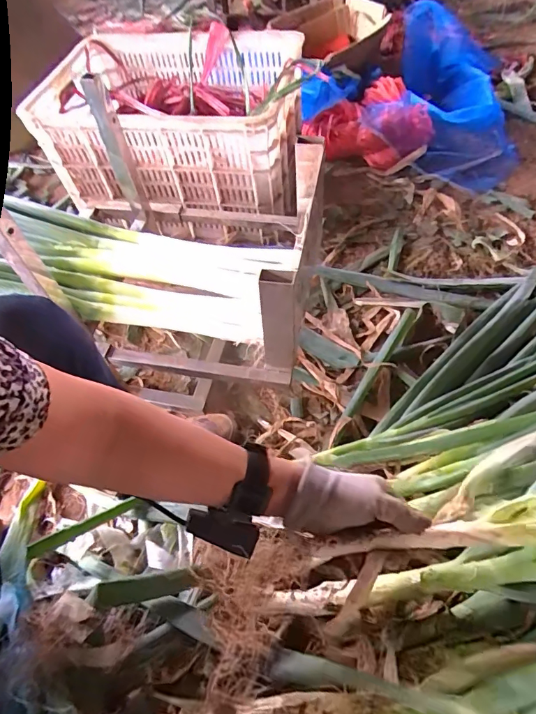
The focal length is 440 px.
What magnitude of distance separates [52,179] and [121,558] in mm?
1070

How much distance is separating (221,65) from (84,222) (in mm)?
494

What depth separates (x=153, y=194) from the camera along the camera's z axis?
2.973 ft

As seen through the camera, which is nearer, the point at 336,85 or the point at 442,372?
the point at 442,372

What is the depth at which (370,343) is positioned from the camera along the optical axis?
0.831m

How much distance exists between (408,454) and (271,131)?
581mm

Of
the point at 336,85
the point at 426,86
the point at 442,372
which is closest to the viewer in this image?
the point at 442,372

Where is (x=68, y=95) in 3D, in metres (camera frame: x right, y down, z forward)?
(-0.430, -0.562, 0.951)

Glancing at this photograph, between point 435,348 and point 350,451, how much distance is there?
27.3 cm

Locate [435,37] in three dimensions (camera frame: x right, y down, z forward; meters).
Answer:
(0.450, -0.857, 1.184)

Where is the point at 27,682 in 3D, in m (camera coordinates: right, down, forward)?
(-0.259, 0.351, 0.476)

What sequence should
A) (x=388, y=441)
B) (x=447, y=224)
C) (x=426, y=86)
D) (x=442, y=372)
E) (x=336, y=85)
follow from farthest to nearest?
(x=426, y=86) > (x=336, y=85) > (x=447, y=224) > (x=442, y=372) > (x=388, y=441)

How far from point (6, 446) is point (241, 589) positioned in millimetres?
351

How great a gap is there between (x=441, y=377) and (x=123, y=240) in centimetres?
57.9

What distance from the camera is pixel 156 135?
0.808 meters

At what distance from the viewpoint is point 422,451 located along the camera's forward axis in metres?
0.615

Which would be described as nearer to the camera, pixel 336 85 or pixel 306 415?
pixel 306 415

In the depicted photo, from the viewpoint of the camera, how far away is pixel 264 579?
21.31 inches

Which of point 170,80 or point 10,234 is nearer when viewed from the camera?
point 10,234

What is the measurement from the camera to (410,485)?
0.569 meters

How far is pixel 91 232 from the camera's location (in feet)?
2.390

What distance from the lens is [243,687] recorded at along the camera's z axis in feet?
1.549

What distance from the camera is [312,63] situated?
0.802 meters
